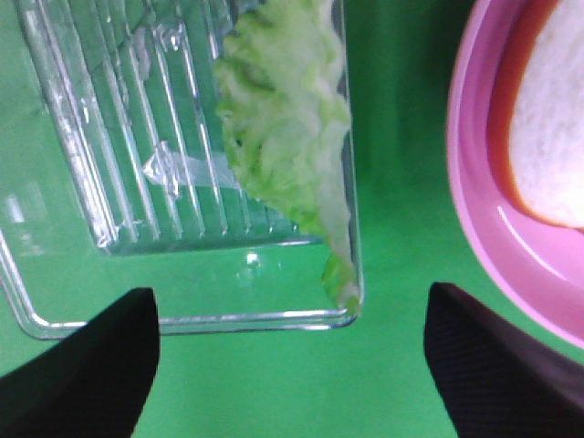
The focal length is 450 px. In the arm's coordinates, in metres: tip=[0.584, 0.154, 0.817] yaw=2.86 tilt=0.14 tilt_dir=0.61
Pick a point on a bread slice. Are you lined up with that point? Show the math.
Bread slice: pixel (536, 116)
Going straight down, the gripper lands at: (303, 195)
Gap right in the image: about 0.075 m
Gap up in the image: about 0.042 m
Image right, in the arm's axes = (cos(yaw), sin(yaw)) = (cos(2.86), sin(2.86)) = (-0.961, 0.278)
Image up, in the arm's axes = (-sin(yaw), cos(yaw)) = (-0.278, -0.961)
Move = gap right * image right + gap up * image up = 0.075 * (-0.961, 0.278) + 0.042 * (-0.278, -0.961) = (-0.084, -0.020) m
Target = tip + move = (0.584, 0.154) + (-0.084, -0.020) = (0.500, 0.134) m
Distance to move = sqrt((-0.084)^2 + (-0.020)^2) = 0.086 m
Lined up (within 0.02 m)? 0.086 >= 0.02, so no
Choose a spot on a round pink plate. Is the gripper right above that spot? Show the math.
Round pink plate: pixel (534, 259)
Going straight down, the gripper lands at: (303, 195)
Gap right in the image: about 0.092 m
Gap up in the image: about -0.017 m
Image right, in the arm's axes = (cos(yaw), sin(yaw)) = (cos(2.86), sin(2.86)) = (-0.961, 0.278)
Image up, in the arm's axes = (-sin(yaw), cos(yaw)) = (-0.278, -0.961)
Move = gap right * image right + gap up * image up = 0.092 * (-0.961, 0.278) + (-0.017) * (-0.278, -0.961) = (-0.084, 0.042) m
Target = tip + move = (0.584, 0.154) + (-0.084, 0.042) = (0.500, 0.196) m
Distance to move = sqrt((-0.084)^2 + 0.042^2) = 0.094 m
Lined up (within 0.02 m)? 0.094 >= 0.02, so no
